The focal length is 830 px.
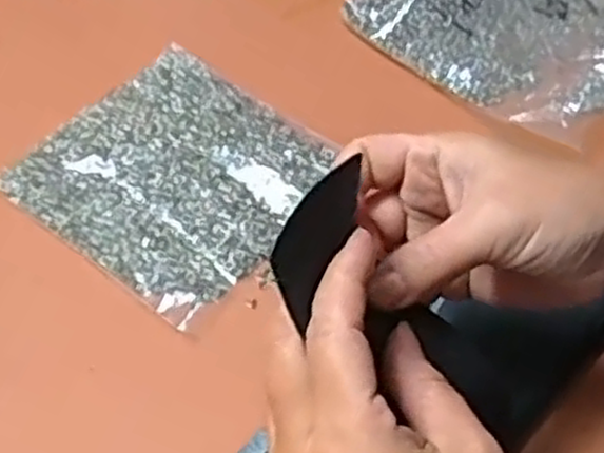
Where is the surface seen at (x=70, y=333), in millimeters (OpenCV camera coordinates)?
(-210, 99, 799)

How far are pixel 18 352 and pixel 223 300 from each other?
39.5 cm

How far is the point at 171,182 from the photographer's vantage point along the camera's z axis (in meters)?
0.501

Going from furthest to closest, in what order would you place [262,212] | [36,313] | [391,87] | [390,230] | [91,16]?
[36,313] > [91,16] > [391,87] > [262,212] > [390,230]

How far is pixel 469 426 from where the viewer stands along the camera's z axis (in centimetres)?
25.5

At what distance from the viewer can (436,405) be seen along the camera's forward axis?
0.852ft

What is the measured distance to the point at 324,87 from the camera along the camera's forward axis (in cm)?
58.5

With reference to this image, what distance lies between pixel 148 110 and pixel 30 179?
0.264 feet

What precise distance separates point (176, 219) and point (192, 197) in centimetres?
1.6

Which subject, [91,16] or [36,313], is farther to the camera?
[36,313]

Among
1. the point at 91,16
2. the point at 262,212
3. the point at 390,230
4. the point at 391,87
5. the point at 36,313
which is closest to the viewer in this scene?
the point at 390,230

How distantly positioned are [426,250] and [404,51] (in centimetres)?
28.3

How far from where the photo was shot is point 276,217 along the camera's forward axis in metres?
0.476

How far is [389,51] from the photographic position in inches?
21.96

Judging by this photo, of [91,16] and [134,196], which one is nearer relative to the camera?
[134,196]

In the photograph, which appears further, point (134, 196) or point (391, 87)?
point (391, 87)

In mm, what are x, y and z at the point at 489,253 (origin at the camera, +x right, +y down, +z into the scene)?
(67, 9, 291)

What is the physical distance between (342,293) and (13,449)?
23.04 inches

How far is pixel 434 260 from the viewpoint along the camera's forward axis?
0.296m

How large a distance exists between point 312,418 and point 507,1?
39.4cm

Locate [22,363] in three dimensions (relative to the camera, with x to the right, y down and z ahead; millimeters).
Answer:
(-247, 124, 784)

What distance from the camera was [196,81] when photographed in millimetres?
556

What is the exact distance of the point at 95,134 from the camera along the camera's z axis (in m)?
0.530
